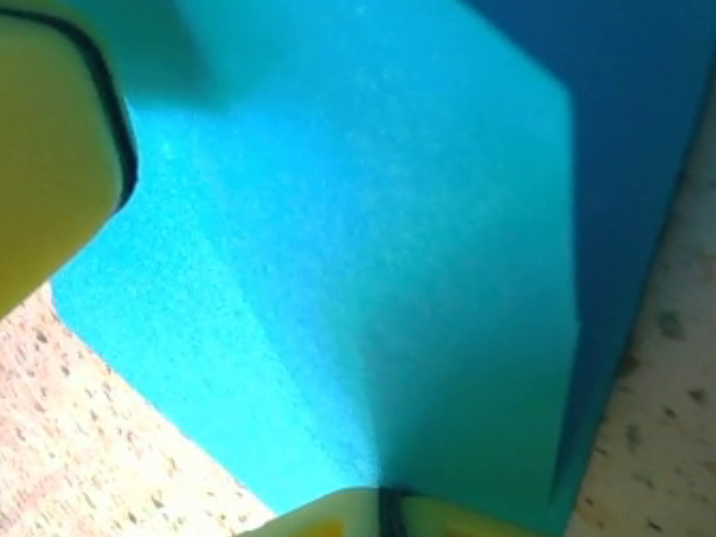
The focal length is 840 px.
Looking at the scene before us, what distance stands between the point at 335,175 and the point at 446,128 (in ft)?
0.052

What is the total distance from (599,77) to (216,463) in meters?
0.091

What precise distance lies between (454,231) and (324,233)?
17 millimetres

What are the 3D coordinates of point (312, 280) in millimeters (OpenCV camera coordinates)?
(-5, 1, 88)

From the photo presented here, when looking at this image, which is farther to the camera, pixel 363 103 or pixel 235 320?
pixel 235 320

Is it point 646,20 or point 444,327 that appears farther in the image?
point 444,327

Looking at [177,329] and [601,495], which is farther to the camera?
[177,329]

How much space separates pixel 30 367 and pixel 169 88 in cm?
10.2

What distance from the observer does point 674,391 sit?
61 millimetres

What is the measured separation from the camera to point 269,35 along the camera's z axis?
2.95 inches

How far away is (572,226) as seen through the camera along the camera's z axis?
61 mm

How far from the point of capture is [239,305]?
10.1 centimetres

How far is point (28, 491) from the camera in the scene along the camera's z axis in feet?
0.714

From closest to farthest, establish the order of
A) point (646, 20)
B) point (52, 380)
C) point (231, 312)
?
point (646, 20), point (231, 312), point (52, 380)

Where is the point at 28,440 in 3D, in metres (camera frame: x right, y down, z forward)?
(-0.076, 0.039, 0.196)

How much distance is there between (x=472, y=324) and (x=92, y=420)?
0.106 metres

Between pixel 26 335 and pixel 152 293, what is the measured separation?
62 millimetres

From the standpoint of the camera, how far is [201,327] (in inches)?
4.31

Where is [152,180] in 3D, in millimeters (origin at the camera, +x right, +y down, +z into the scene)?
(-25, -11, 102)

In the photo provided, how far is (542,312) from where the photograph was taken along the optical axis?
67 millimetres

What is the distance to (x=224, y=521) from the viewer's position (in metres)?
0.133

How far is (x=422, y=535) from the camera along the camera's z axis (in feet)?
0.255

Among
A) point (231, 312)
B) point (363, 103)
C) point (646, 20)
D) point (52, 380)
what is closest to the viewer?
point (646, 20)
